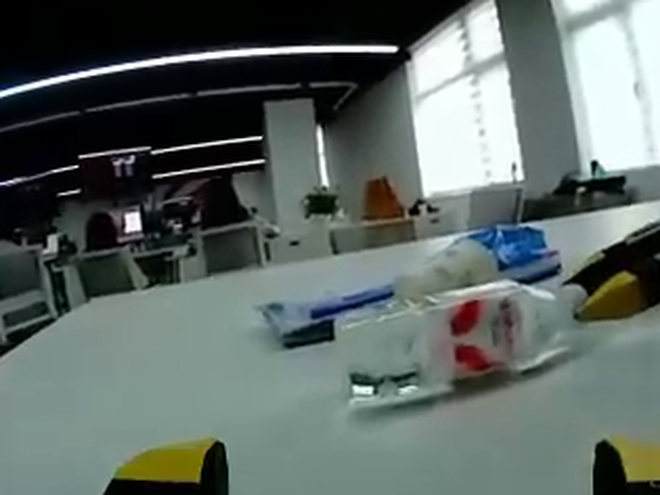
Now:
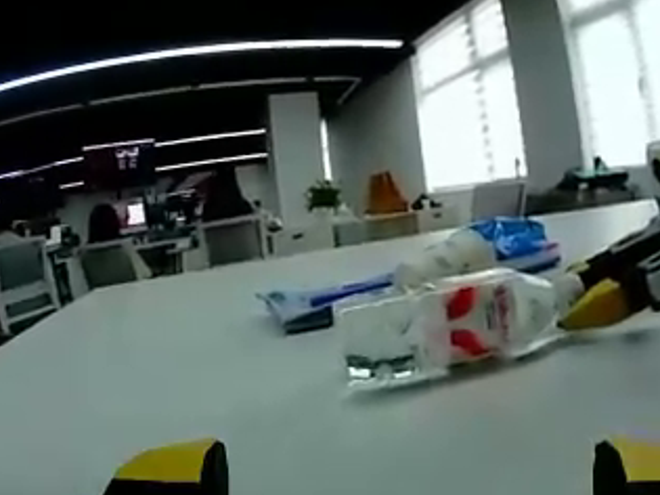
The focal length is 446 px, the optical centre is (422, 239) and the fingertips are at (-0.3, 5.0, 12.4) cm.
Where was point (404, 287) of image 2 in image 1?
[406, 301]
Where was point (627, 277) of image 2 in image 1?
[644, 270]
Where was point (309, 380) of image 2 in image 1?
[309, 394]
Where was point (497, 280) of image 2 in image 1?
[501, 293]
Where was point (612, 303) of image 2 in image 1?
[629, 295]
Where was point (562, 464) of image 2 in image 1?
[565, 473]
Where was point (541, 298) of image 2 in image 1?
[545, 311]
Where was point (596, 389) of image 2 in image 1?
[605, 399]
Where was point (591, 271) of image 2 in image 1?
[607, 262]
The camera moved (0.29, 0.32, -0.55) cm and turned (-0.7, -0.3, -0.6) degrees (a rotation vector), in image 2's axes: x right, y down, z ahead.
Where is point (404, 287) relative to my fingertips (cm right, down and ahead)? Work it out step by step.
Same point in image 1: (406, 301)
Lens distortion: small
Corrected for the turn = (406, 301) rotated by (0.7, 0.3, 0.6) degrees = (408, 295)
Disparity in y = 295 - 287 = 8 px, too small to triangulate
Estimated depth ≈ 29.1 cm
Right of the camera = (x - centre x) · depth / focal length = (404 - 422) · 29.1 / 446 = -1.2 cm
Down from the camera = (y - centre y) · depth / focal length = (287 - 239) · 29.1 / 446 = 3.1 cm
Offset = (right, down, depth) - fingertips = (-1.2, 3.1, 29.1) - (-0.3, 5.0, 12.4) = (-0.9, -1.9, 16.7) cm
Between the fingers? no
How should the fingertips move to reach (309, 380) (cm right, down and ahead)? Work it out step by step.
Same point in image 1: (309, 394)
Lens distortion: small
Corrected for the turn = (309, 394) rotated by (0.7, 0.3, 0.6) degrees = (310, 387)
Disparity in y = 387 - 380 = 7 px, too small to triangulate
Estimated depth ≈ 28.6 cm
Right of the camera ≈ -7.7 cm
Down from the camera ≈ 9.6 cm
Offset = (right, down, depth) - fingertips = (-7.7, 9.6, 28.6) - (-0.3, 5.0, 12.4) = (-7.4, 4.6, 16.2) cm
Between the fingers? no
